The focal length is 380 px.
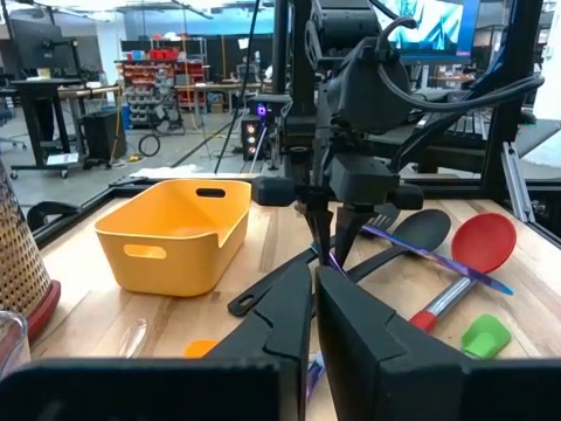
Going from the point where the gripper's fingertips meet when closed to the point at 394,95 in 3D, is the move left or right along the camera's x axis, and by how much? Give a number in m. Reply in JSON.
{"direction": "right", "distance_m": 0.080}

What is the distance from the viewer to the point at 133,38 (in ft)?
14.820

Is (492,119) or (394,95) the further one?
(492,119)

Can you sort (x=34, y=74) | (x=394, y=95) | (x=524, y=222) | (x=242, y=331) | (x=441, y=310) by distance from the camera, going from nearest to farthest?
(x=242, y=331) < (x=394, y=95) < (x=441, y=310) < (x=524, y=222) < (x=34, y=74)

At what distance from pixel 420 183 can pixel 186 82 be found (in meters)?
4.419

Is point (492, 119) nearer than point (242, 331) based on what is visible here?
No

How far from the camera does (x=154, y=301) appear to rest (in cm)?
41.5

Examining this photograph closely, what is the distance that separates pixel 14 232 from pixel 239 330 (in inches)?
14.25

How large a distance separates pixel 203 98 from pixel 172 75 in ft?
1.535

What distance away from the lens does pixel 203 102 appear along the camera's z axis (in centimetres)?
488.9

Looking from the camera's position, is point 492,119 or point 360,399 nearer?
point 360,399

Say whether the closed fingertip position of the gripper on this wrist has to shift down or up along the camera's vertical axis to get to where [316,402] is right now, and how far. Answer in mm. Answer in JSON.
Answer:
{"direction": "down", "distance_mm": 120}

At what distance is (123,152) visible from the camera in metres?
4.625

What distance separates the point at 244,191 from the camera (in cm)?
56.0

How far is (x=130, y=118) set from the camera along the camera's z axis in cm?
472.7

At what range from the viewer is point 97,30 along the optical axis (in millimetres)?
4377

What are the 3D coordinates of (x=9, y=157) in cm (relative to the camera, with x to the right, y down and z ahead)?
(-305.1, -59.9, 420.8)

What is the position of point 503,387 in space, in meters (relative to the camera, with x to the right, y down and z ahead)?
(0.021, 0.017, 0.036)

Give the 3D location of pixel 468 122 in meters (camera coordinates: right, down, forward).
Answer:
(0.433, -0.204, 0.875)

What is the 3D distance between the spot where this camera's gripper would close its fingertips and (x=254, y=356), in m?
0.053

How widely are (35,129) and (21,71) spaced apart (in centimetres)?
54.0

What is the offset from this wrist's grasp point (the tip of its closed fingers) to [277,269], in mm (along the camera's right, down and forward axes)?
(-13, 51, 348)

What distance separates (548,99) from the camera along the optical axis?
3.385 metres

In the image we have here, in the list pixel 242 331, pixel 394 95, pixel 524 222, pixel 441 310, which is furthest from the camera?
pixel 524 222

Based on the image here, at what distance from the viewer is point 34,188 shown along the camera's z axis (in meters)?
3.569

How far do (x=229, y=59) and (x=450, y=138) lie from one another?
4.232m

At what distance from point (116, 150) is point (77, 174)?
63.7cm
